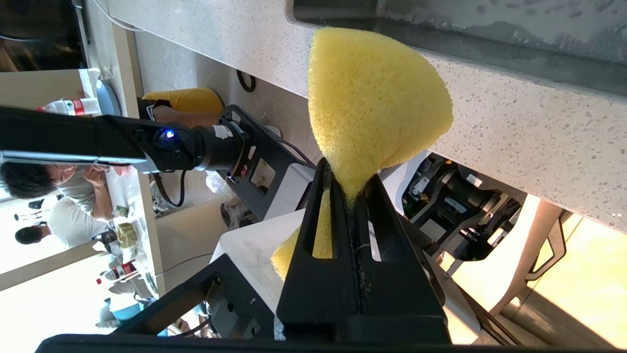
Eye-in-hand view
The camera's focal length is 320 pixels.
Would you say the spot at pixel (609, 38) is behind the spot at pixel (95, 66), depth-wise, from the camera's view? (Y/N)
N

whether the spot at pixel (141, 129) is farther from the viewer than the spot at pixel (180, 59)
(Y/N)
N

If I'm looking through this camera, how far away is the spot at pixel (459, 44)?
The camera sees the spot at pixel (459, 44) at a depth of 0.400 metres.

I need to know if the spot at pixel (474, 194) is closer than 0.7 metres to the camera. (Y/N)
N

